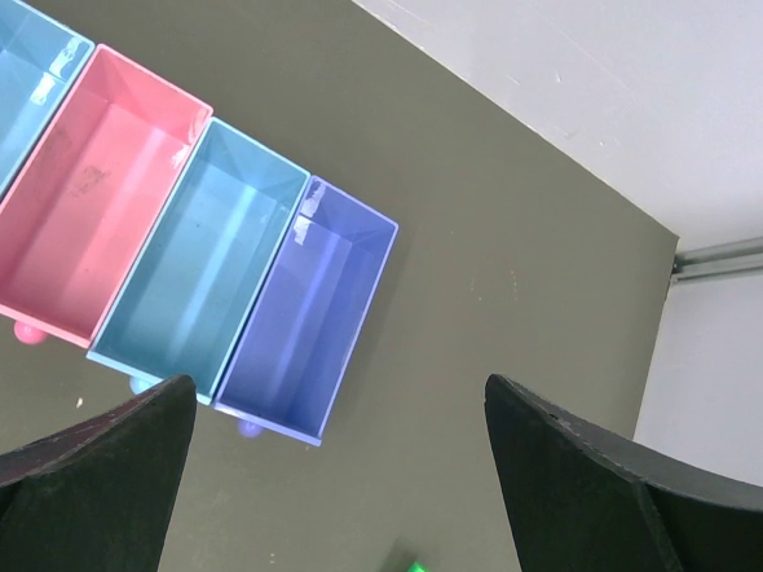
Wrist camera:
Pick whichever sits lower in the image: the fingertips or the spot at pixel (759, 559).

The spot at pixel (759, 559)

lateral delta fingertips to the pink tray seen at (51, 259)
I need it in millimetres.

Left by 200 mm

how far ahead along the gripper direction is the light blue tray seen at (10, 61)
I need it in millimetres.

About 272 mm

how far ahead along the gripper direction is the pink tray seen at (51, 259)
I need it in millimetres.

About 168 mm

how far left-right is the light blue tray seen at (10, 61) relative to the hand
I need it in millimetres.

Left by 227 mm

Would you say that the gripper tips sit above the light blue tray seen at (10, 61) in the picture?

No

